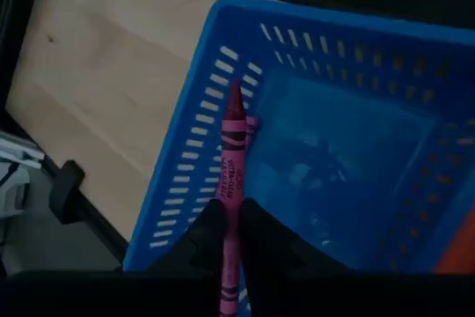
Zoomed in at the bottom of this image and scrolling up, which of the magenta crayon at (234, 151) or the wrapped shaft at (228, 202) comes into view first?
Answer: the wrapped shaft
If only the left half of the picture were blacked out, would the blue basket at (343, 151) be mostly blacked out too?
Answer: no
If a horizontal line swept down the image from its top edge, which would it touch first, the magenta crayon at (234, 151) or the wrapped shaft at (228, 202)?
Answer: the magenta crayon
